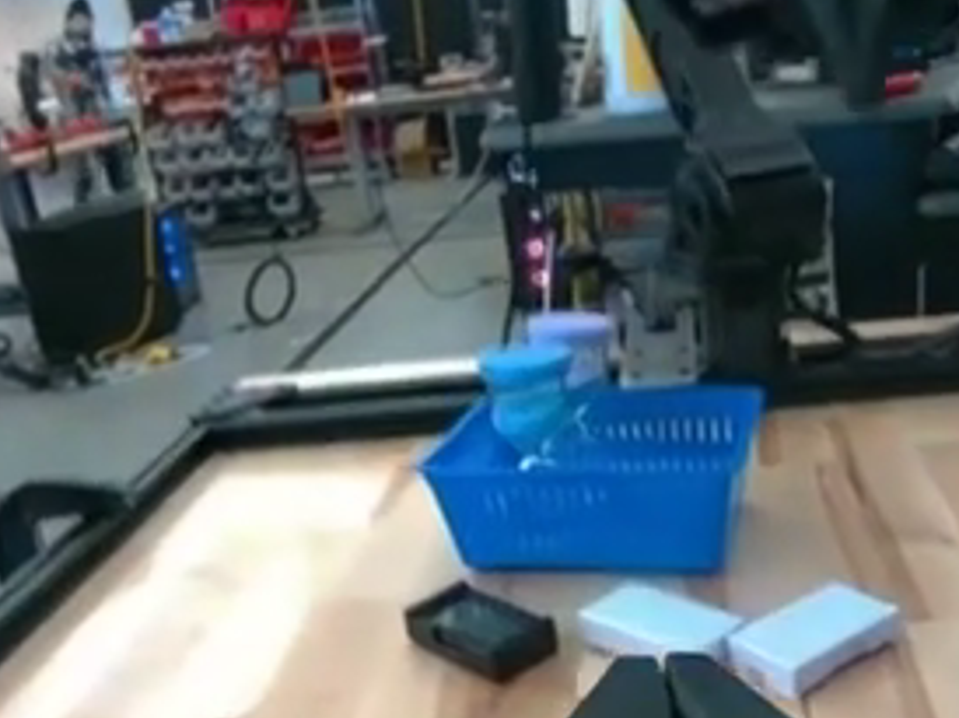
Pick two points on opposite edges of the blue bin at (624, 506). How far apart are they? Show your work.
Real size ≈ 14.6 cm
Opposite edges: (425, 479), (740, 479)
Size in the image = 740 - 425 = 315 px
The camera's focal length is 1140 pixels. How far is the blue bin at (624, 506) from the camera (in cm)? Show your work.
Depth = focal length * real size / size in the image = 1140 * 14.6 / 315 = 52.8 cm
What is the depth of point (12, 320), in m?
4.619
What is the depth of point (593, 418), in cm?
60.7
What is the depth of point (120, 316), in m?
4.361
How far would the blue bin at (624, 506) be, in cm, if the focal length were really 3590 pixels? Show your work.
Depth = focal length * real size / size in the image = 3590 * 14.6 / 315 = 166.4 cm
